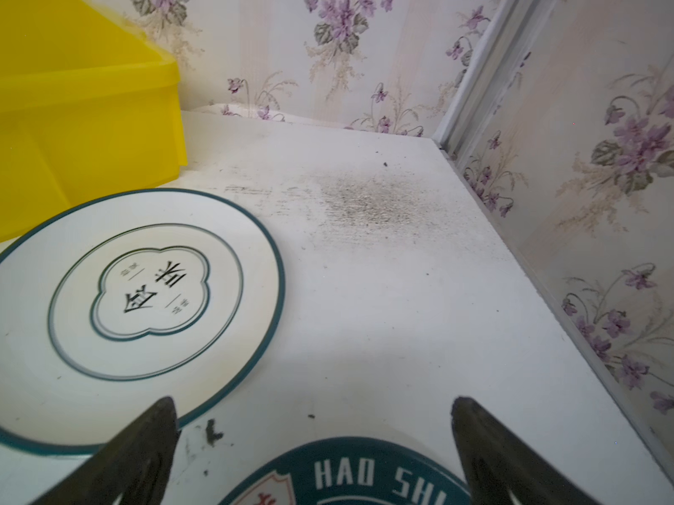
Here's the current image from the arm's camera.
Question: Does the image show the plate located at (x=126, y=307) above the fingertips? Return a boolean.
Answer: true

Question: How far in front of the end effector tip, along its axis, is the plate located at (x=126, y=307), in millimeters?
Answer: 91mm

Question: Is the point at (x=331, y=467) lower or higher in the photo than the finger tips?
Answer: lower

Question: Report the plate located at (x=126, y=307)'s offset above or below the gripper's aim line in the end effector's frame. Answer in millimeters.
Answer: 29mm down

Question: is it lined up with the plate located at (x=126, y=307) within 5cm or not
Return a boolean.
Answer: false

